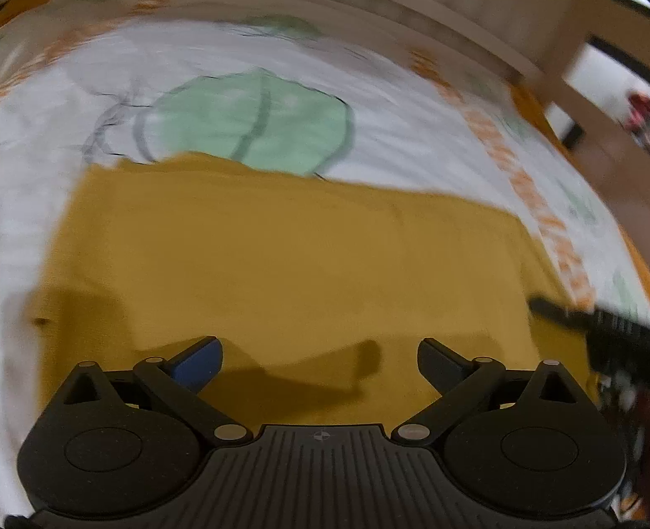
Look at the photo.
> What distance separates pixel (x=116, y=307) from the camera (centimetres)?
13.4
> Tell me the distance from the viewpoint to pixel (x=84, y=260). (Unit: centimetres)
13.9
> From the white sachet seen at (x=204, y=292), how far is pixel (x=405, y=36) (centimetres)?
Not in this picture.
> Find a leaf-print bedsheet and give the pixel.
(x=400, y=129)
> Camera distance of the mustard-yellow knitted garment seen at (x=291, y=258) (centimetres)?
19.0
